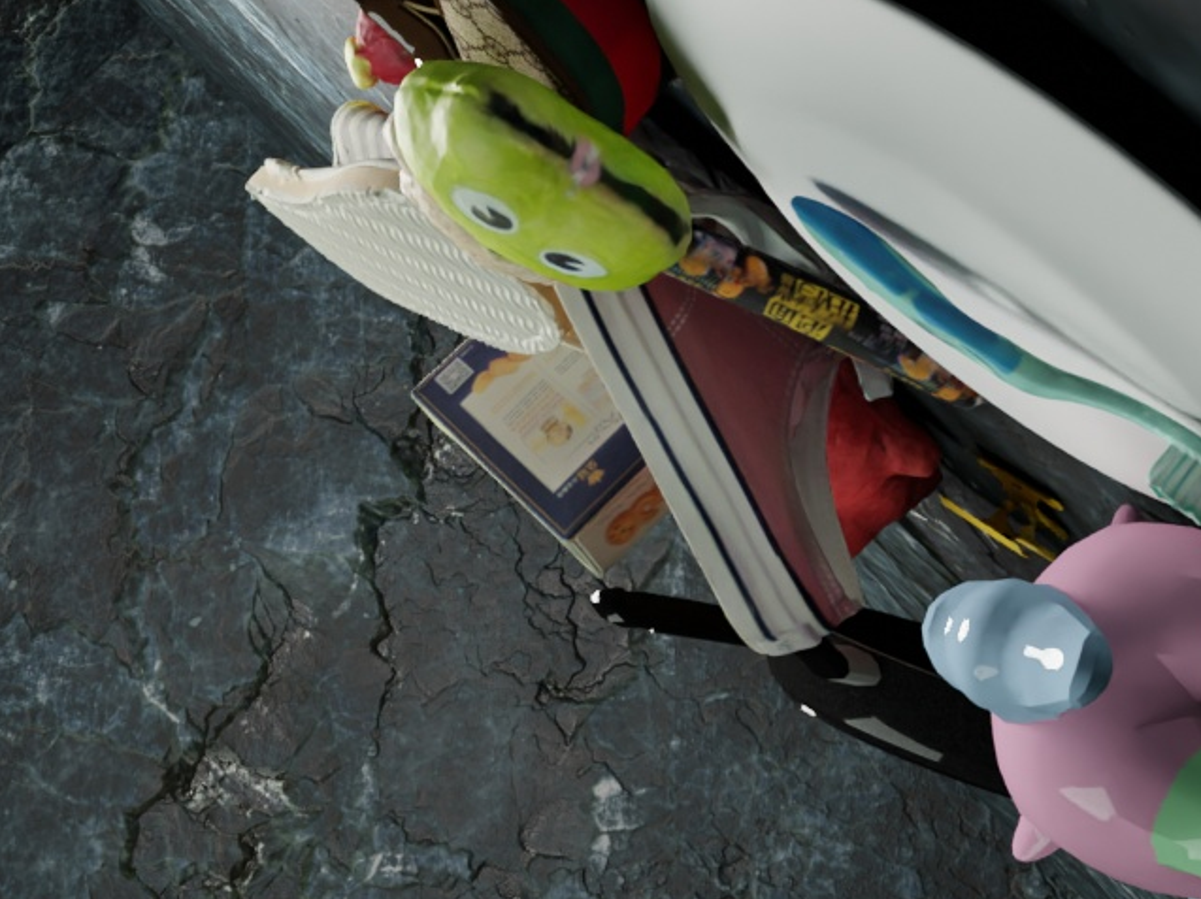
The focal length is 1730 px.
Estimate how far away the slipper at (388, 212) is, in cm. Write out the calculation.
Edge pixels: (336, 109), (554, 349)
True size across the line of sight ≈ 14.0 cm
Size in the image = √((554 - 336)² + (349 - 109)²) = 324 px
Distance from the camera = focal length · true size / size in the image = 1730 · 14.0 / 324 = 74.8 cm
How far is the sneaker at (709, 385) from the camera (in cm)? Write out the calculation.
Edge pixels: (689, 176), (786, 654)
True size across the line of sight ≈ 17.7 cm
Size in the image = √((786 - 689)² + (654 - 176)²) = 488 px
Distance from the camera = focal length · true size / size in the image = 1730 · 17.7 / 488 = 62.7 cm
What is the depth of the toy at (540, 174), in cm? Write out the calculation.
Edge pixels: (395, 87), (672, 268)
True size across the line of sight ≈ 9.5 cm
Size in the image = √((672 - 395)² + (268 - 87)²) = 331 px
Distance from the camera = focal length · true size / size in the image = 1730 · 9.5 / 331 = 49.7 cm
